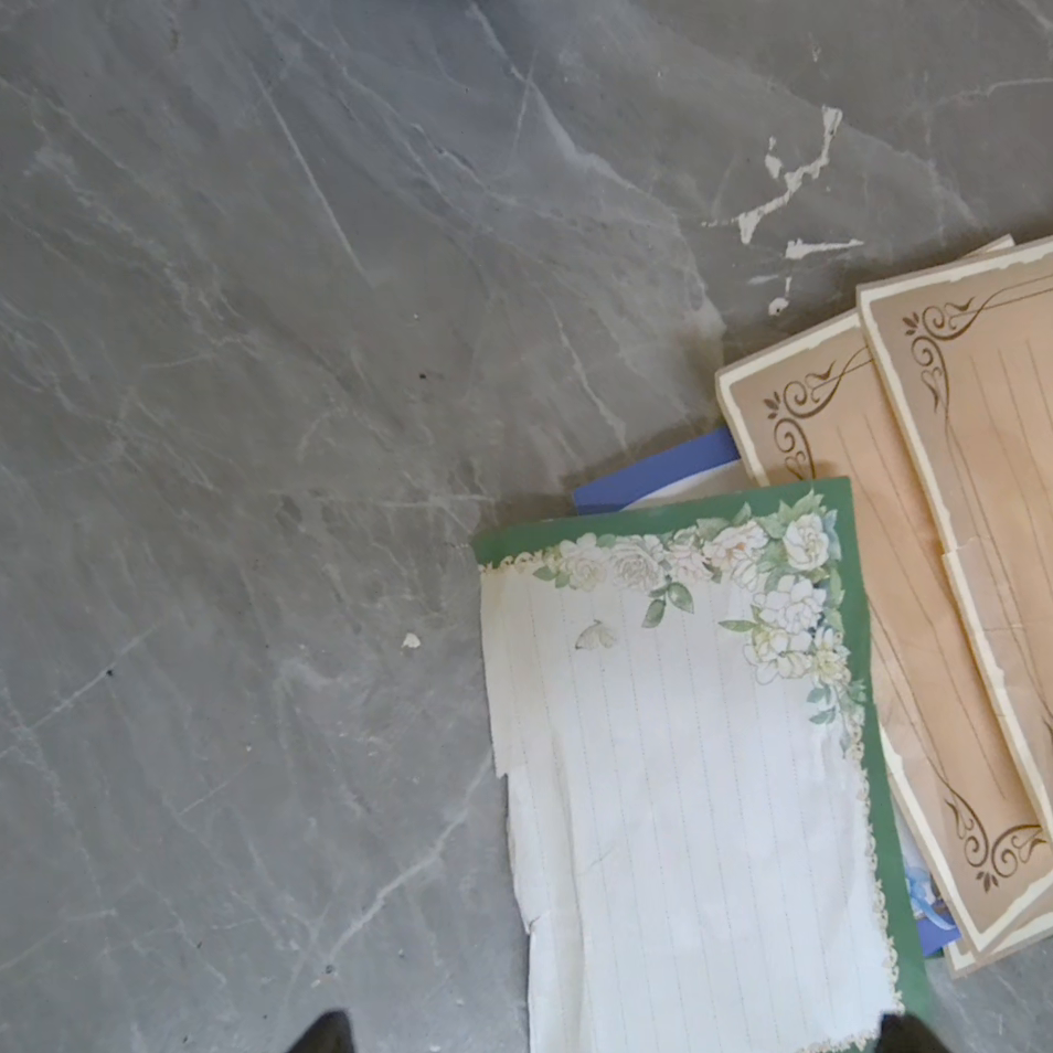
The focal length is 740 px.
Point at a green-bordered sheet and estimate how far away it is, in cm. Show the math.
Pixel: (678, 637)
Edge pixels: (511, 849), (888, 791)
Span in the image = √((888 − 511)² + (849 − 791)²) = 381 px
True span ≈ 11.6 cm
Depth = focal length × true span ÷ span in the image = 740 × 11.6 ÷ 381 = 22.5 cm
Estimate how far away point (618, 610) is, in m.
0.220
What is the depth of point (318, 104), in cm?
21.3
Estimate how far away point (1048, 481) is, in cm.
25.0
